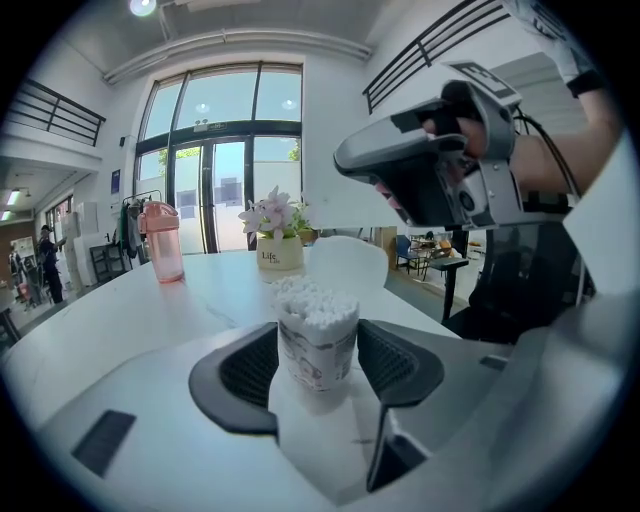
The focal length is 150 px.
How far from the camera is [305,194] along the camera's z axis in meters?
2.395

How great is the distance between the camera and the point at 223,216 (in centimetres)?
230.4

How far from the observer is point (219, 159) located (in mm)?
2065

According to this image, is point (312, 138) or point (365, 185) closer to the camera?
point (312, 138)

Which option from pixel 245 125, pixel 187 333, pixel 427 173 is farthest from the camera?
pixel 245 125

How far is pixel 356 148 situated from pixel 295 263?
1.036 feet

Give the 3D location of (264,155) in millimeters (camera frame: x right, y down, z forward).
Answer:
(-942, -1678, 2281)

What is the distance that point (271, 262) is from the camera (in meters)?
0.368

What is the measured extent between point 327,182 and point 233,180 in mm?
1602

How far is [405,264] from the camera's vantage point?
2.936 m

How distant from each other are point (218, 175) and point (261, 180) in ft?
2.490

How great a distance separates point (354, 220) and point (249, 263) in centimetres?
247.0

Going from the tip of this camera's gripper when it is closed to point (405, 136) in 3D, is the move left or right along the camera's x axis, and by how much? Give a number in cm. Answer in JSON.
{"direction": "right", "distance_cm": 5.2}

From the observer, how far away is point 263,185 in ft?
7.835

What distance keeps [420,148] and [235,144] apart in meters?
3.067

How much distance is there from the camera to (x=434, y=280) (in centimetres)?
212.8

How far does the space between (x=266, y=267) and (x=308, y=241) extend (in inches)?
71.12

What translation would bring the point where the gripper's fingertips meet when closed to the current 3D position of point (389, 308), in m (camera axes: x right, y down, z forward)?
(0.094, 0.028, 0.088)

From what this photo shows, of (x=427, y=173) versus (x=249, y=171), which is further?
(x=249, y=171)

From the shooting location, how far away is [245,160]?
2189 mm

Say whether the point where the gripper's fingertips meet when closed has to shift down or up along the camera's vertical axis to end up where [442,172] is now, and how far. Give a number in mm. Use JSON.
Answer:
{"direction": "up", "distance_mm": 121}

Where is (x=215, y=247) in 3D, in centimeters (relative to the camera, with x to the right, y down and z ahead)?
(-182.2, -7.8, 236.4)

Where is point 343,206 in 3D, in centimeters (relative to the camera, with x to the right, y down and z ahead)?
(43.2, -79.7, 256.0)

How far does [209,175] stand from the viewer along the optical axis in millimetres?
2065

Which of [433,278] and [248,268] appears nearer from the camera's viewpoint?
[248,268]

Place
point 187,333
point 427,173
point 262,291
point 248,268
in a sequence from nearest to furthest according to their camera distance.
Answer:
point 427,173
point 187,333
point 262,291
point 248,268

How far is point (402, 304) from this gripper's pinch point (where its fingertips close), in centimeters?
15.3
